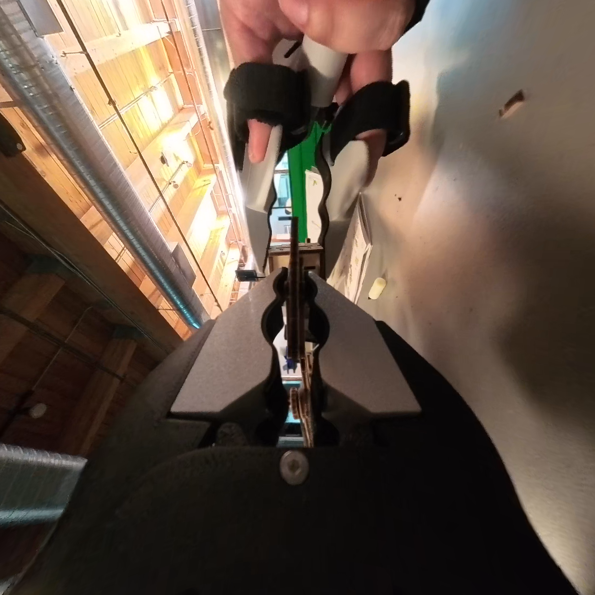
pixel (235, 353) compared to pixel (178, 66), nearer: Pixel (235, 353)
pixel (76, 574) compared to pixel (8, 547), nearer: Pixel (76, 574)
pixel (90, 11) compared to pixel (508, 197), nearer: Pixel (508, 197)
point-to-point distance pixel (508, 197)–pixel (178, 66): 704.0cm
